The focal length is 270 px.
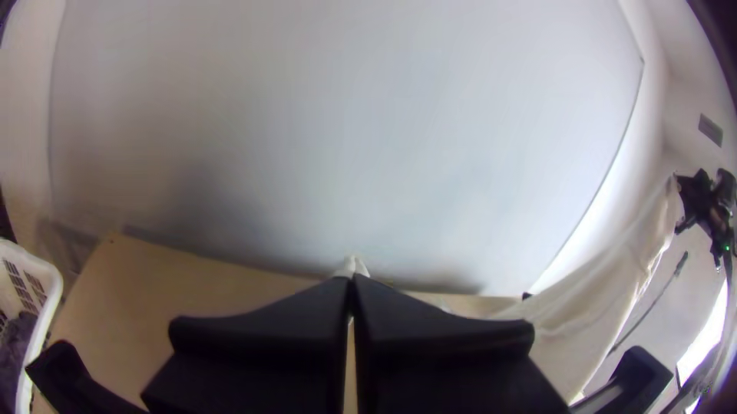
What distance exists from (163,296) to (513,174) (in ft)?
2.78

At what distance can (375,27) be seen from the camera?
0.40 m

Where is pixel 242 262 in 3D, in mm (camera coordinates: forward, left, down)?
(623, 270, 128)

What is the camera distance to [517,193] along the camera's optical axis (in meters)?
0.67

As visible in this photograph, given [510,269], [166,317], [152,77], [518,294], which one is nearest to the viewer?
[166,317]

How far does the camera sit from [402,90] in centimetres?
46.9

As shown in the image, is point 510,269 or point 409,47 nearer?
point 409,47

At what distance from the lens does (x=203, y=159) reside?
1.541 feet

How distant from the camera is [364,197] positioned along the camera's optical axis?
0.59 metres

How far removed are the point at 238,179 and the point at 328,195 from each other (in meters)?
0.20

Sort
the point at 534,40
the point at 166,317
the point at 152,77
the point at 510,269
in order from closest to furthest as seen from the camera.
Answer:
the point at 166,317, the point at 152,77, the point at 534,40, the point at 510,269

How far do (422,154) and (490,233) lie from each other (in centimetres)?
38.5

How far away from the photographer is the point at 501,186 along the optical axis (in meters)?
0.64

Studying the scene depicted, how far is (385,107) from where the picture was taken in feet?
1.59

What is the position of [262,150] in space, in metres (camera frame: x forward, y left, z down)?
(0.488, 0.169, -0.120)

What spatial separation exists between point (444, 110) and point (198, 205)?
0.57m

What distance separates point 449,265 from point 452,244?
9.0cm

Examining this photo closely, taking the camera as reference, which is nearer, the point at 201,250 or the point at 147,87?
the point at 147,87

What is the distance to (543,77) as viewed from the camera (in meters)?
0.48

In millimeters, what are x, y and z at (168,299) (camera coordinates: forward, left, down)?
(341, 296, 143)

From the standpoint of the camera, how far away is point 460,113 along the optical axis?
1.680 feet

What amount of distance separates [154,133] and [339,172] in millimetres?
406

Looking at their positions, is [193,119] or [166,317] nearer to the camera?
[166,317]
